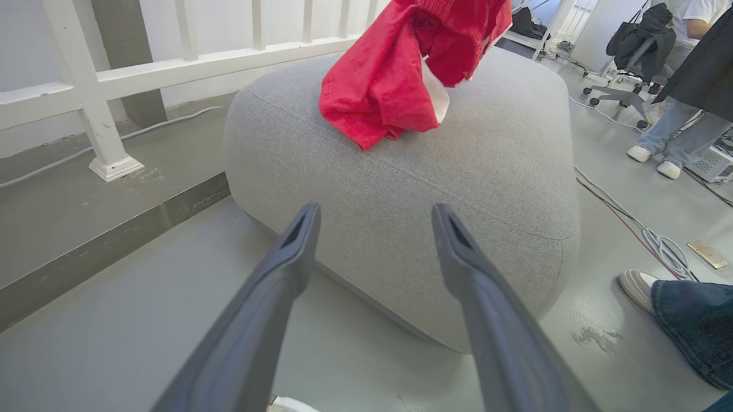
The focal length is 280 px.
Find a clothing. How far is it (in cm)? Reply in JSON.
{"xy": [389, 85], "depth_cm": 32.5}
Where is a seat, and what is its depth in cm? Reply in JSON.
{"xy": [401, 189], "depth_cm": 33.9}
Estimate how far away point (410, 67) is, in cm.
32.4
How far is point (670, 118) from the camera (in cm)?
146.5
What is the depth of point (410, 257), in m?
0.356
